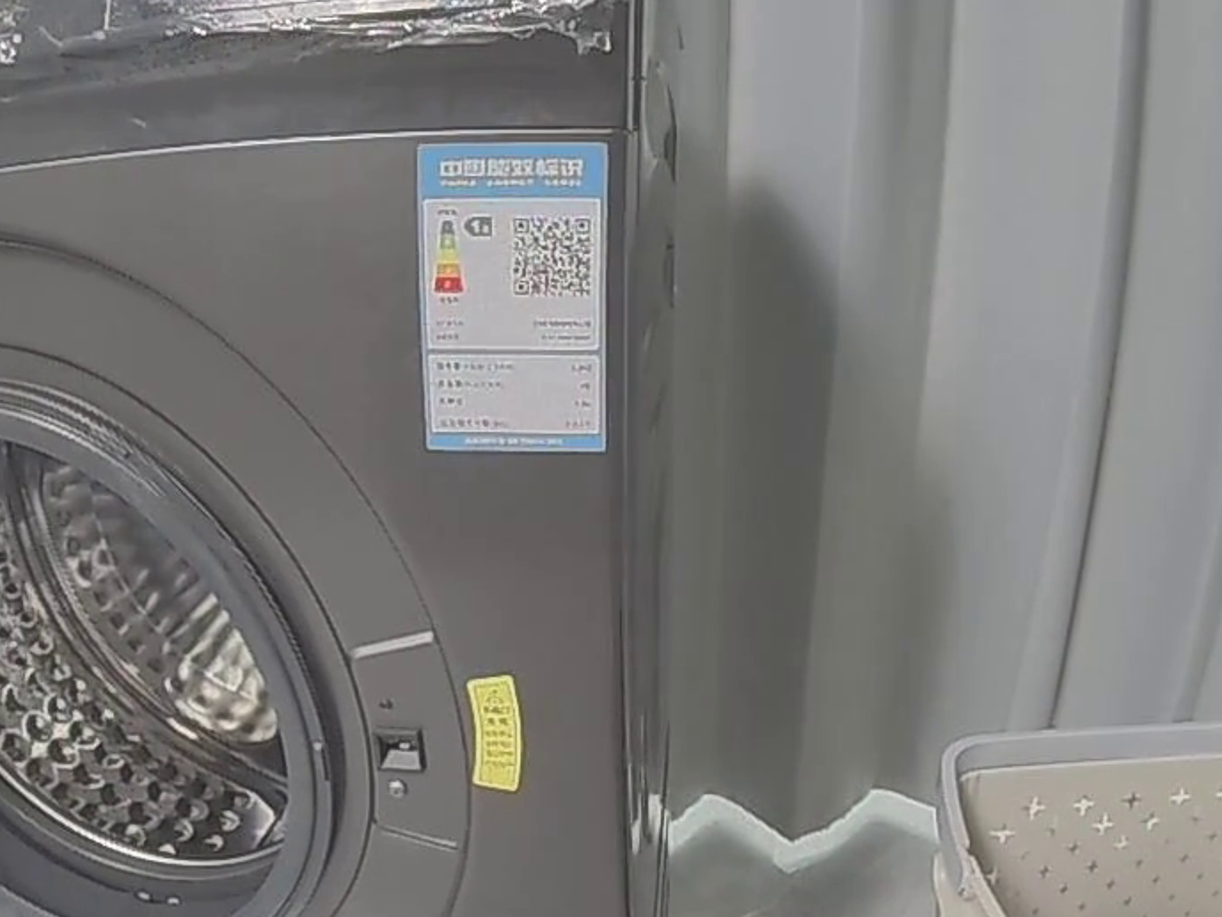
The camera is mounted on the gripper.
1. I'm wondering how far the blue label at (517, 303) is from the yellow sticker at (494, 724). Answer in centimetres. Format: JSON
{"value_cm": 17.2}
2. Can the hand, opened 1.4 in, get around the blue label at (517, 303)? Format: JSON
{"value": false}
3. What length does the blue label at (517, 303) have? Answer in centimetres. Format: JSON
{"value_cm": 11.0}
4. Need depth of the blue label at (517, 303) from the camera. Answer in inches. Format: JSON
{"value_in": 12.5}
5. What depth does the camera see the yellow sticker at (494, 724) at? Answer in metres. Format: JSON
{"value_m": 0.372}
